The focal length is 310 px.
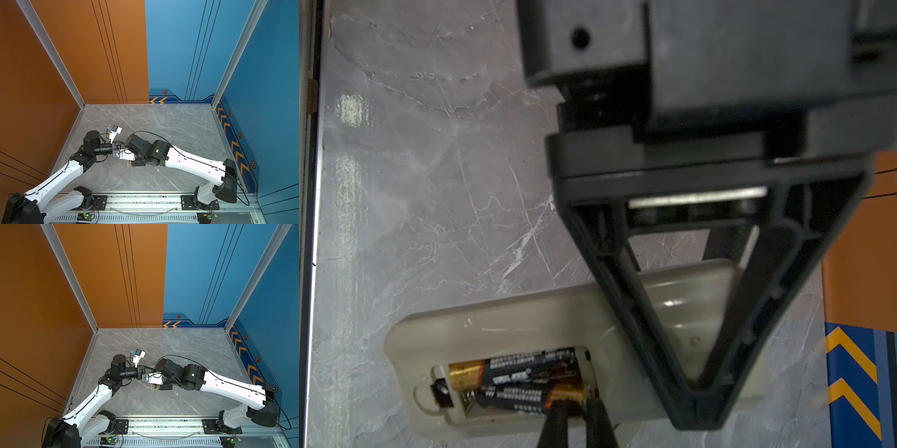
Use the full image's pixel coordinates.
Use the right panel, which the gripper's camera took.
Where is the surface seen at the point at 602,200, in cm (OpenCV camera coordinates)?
(0.1, -0.5, 6.8)

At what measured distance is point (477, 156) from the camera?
30.2cm

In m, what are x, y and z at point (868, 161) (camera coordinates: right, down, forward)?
(0.051, -0.011, 0.063)

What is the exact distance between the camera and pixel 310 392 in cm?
22.4

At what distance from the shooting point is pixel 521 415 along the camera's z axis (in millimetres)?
107

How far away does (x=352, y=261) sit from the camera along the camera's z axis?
0.246 meters

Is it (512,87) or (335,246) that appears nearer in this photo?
(335,246)

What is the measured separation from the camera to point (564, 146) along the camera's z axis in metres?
0.065

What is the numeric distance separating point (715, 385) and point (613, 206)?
0.059 m

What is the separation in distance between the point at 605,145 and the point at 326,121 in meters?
0.296

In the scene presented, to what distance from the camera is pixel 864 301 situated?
1.792 ft

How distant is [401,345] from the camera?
0.106 meters

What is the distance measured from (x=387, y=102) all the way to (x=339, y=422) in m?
0.250

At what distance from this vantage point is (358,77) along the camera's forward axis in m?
0.261

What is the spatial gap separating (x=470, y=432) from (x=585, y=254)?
0.087 m

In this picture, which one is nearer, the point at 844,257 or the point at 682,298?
the point at 682,298

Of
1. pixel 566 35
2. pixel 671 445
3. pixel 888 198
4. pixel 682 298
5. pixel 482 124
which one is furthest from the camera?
pixel 888 198

